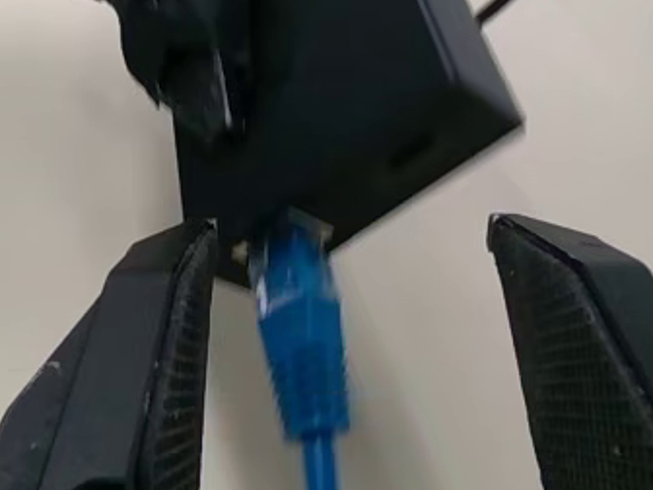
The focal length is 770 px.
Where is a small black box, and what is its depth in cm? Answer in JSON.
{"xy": [379, 90], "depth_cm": 12.0}
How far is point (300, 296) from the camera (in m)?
0.122
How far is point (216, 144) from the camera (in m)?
0.138
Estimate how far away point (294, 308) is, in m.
0.121
